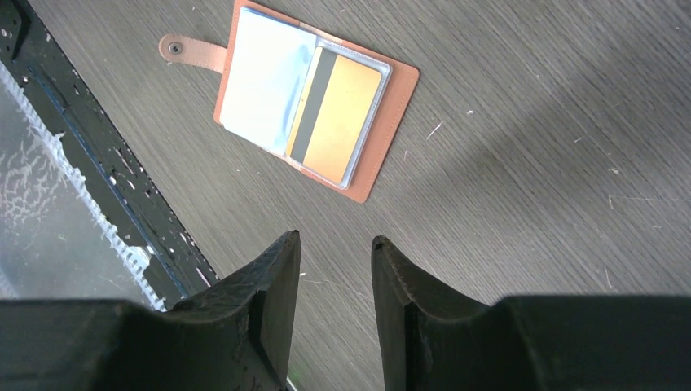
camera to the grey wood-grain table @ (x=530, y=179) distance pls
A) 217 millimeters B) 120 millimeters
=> A
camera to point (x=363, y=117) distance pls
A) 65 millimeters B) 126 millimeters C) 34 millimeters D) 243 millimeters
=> D
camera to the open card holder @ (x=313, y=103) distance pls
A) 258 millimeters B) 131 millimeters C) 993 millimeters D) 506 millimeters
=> A
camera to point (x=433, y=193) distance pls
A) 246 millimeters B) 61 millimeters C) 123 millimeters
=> A
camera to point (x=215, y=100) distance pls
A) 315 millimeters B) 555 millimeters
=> A
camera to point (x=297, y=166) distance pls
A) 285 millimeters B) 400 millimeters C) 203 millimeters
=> A
